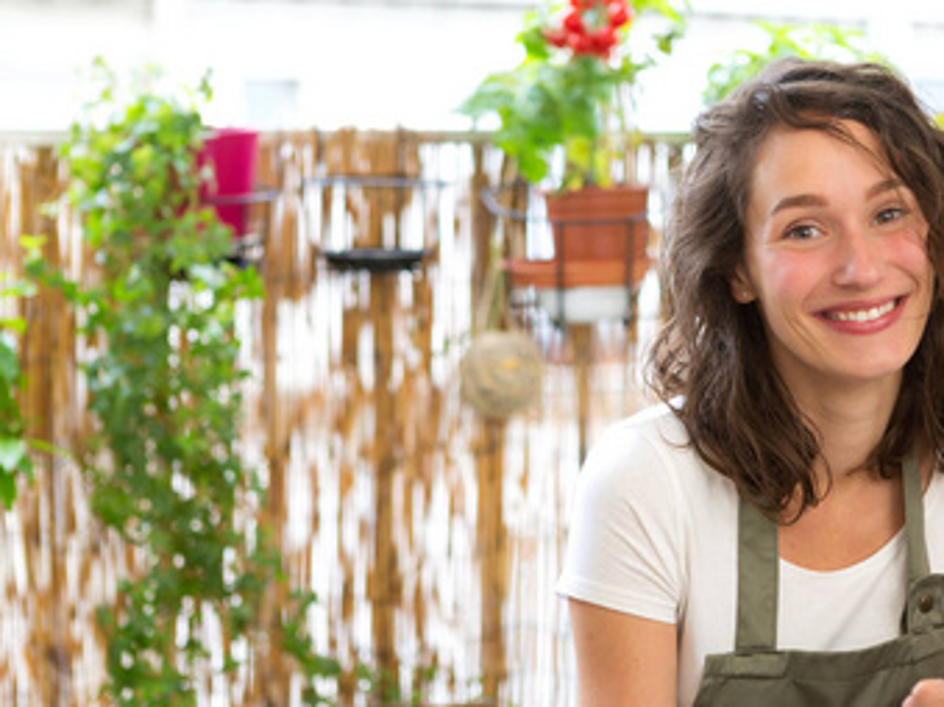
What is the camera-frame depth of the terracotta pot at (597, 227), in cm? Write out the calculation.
Edges: (546, 213), (646, 213)
Physical span parallel to the image plane ≈ 17.1 cm
Apparent span = 646 - 546 = 100 px
Focal length ≈ 1620 px
Depth = focal length * physical span / apparent span = 1620 * 17.1 / 100 = 277.0 cm
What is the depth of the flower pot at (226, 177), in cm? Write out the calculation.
Edges: (246, 129), (236, 237)
Physical span parallel to the image plane ≈ 17.5 cm
Apparent span = sqrt((246 - 236)^2 + (237 - 129)^2) = 108 px
Depth = focal length * physical span / apparent span = 1620 * 17.5 / 108 = 262.5 cm
